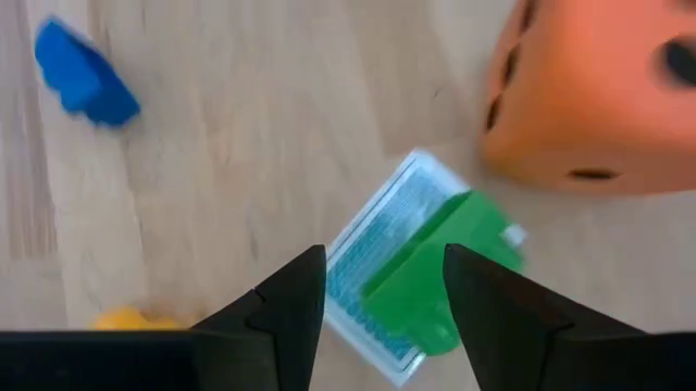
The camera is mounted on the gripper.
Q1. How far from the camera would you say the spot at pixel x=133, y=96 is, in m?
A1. The depth is 0.201m.

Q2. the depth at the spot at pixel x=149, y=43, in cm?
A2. The depth is 20.6cm.

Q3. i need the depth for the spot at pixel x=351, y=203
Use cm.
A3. Estimated at 18.6cm.

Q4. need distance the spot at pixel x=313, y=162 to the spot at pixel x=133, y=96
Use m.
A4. roughly 0.113m

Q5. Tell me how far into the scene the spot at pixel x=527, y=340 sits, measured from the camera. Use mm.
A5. Maybe 63mm.

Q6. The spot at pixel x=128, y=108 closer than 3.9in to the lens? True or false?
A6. false

